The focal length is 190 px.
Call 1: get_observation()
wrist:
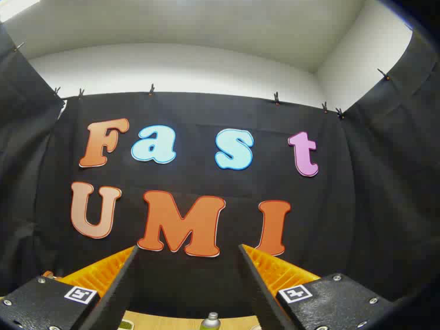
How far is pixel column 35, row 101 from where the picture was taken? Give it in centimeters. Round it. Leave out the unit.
69
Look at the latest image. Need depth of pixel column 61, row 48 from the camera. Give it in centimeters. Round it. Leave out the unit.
146
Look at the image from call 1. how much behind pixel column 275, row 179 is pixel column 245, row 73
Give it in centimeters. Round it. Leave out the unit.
102
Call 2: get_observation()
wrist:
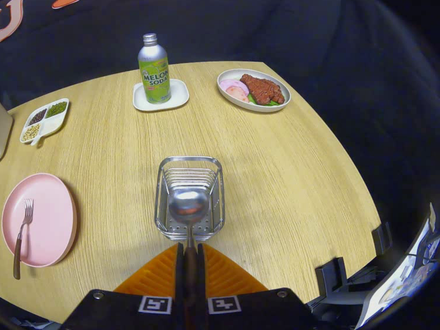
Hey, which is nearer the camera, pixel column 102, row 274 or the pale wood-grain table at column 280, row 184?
pixel column 102, row 274
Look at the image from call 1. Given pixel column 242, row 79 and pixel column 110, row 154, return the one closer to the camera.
pixel column 110, row 154
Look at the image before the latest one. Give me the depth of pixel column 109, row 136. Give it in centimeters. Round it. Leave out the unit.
87
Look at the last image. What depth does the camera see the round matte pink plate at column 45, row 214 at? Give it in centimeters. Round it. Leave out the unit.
23
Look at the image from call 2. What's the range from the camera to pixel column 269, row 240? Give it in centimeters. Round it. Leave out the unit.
27
